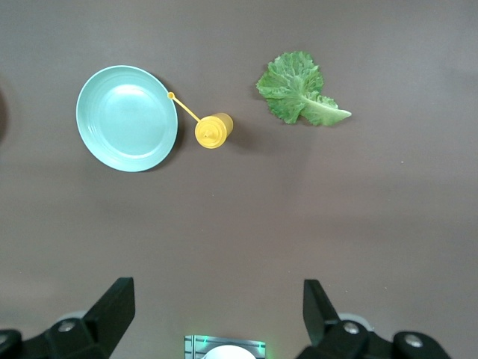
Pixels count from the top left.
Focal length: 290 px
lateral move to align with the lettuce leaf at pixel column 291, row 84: Right by 0.106 meters.
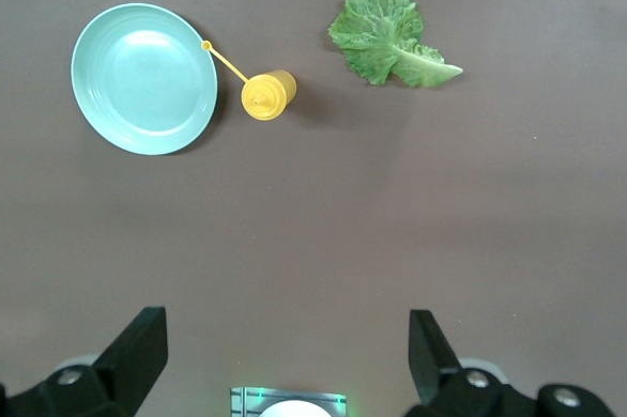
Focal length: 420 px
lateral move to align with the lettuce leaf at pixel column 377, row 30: Right by 0.088 meters.
